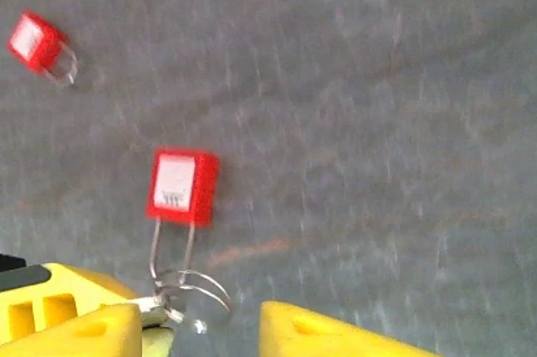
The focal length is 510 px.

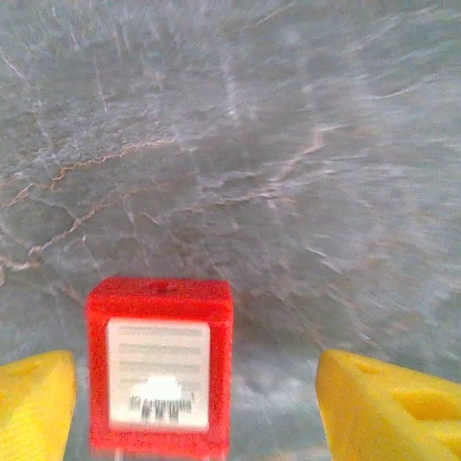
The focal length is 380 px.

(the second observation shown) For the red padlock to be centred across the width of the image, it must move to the right.
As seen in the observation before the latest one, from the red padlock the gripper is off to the right.
